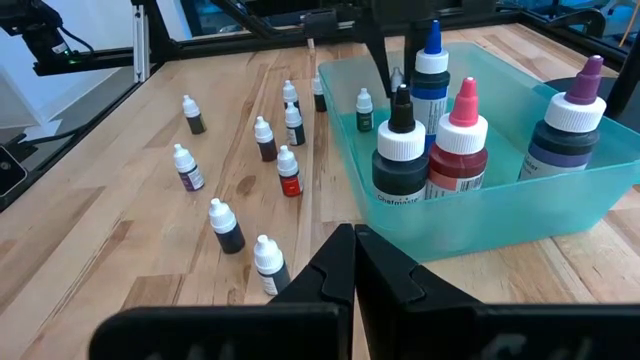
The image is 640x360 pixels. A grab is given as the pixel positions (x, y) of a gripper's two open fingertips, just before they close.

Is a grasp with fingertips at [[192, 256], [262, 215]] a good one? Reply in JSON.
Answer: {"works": true}

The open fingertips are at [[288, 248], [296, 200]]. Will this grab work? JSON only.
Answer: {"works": false, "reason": "misses"}

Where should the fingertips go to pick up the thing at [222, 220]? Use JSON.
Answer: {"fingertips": [[204, 245], [253, 224]]}

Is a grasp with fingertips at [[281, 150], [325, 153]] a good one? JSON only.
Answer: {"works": false, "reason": "misses"}

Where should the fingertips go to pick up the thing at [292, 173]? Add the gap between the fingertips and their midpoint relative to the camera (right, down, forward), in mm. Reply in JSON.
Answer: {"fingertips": [[269, 184], [311, 175]], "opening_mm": 39, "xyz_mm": [-30, -2, 293]}

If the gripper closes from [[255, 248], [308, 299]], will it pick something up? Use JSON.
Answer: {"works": true}

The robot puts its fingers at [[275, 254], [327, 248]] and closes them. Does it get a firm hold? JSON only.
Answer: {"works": false, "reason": "finger_hits_object"}

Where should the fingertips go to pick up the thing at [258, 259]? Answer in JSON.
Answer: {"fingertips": [[246, 287], [302, 265]]}

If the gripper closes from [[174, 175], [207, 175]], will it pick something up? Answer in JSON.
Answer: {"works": true}

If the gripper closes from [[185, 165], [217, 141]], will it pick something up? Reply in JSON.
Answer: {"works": false, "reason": "finger_hits_object"}

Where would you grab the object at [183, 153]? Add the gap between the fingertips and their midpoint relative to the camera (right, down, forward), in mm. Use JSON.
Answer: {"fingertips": [[174, 176], [207, 175]], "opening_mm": 35, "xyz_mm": [-129, -6, 316]}

